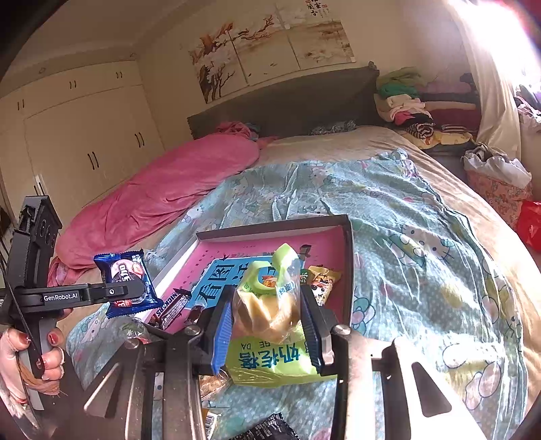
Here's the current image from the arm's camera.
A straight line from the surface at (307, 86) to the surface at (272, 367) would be 7.0 feet long.
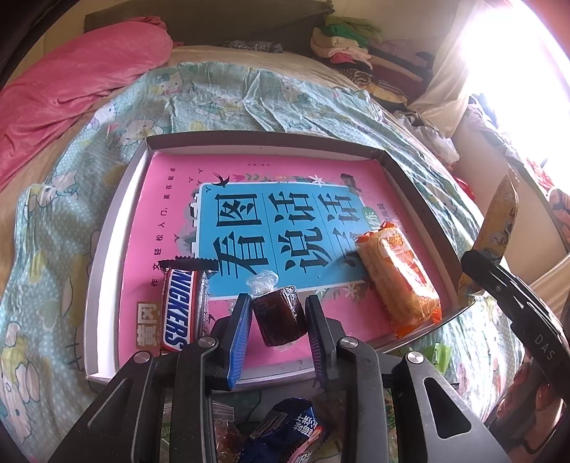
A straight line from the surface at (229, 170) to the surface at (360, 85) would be 4.8 feet long.
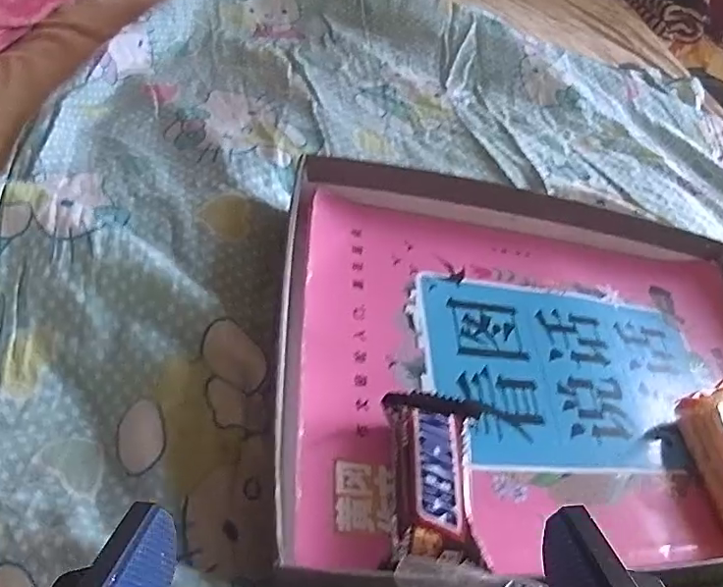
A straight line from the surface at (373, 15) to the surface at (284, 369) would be 1.5 feet long.
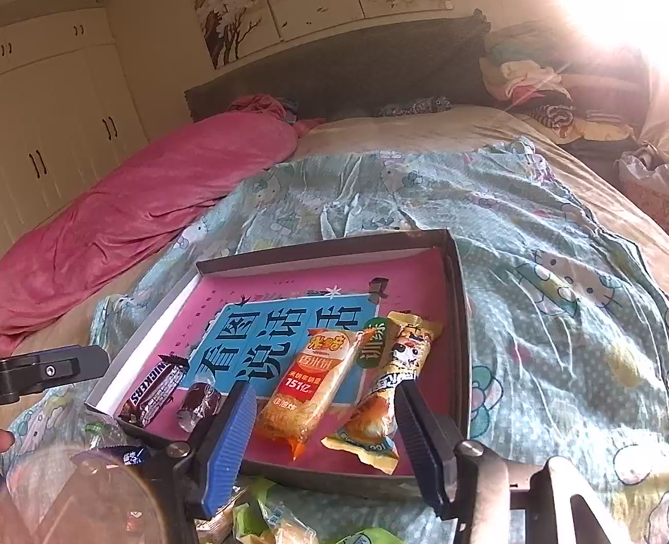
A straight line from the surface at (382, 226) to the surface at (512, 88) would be 4.5 feet long.
